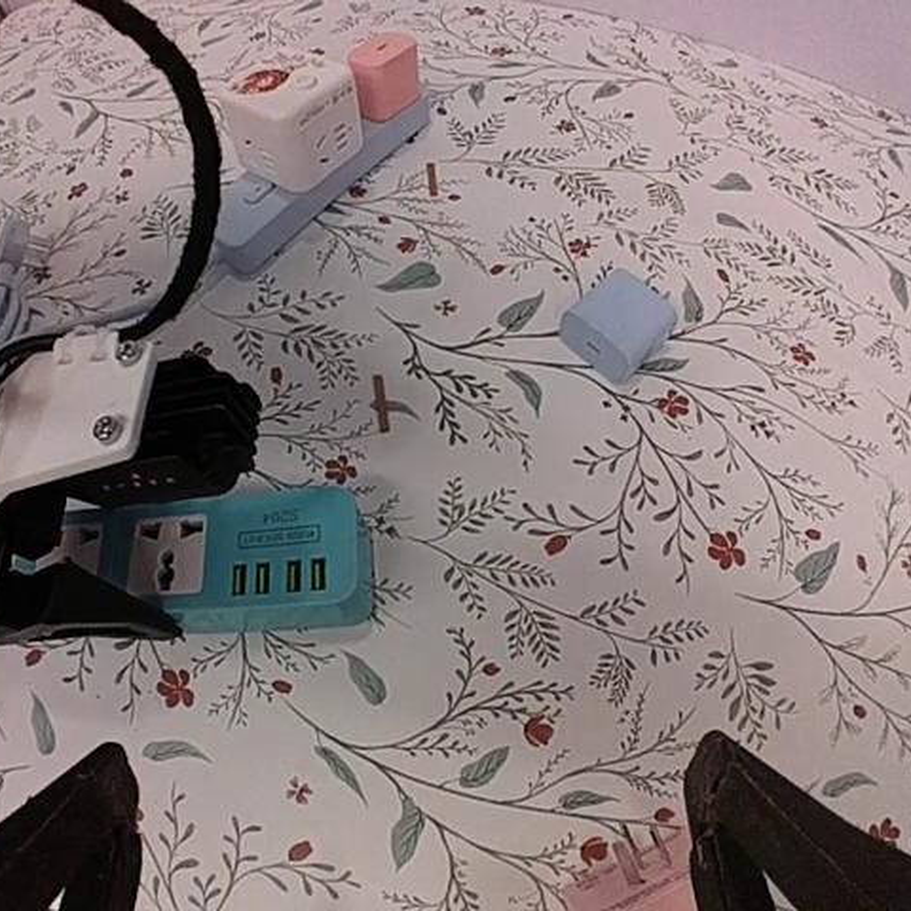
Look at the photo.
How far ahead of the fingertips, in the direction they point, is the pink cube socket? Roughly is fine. 32 cm
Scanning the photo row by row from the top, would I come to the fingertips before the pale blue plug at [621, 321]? no
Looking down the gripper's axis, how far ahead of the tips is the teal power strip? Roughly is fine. 14 cm
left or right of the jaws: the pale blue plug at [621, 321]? right
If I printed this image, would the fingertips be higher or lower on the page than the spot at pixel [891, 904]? higher
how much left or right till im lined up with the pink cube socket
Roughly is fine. left: 1 cm
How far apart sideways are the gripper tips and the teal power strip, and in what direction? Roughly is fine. left: 5 cm
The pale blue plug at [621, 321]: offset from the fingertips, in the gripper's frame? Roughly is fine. right: 10 cm; up: 2 cm; forward: 22 cm
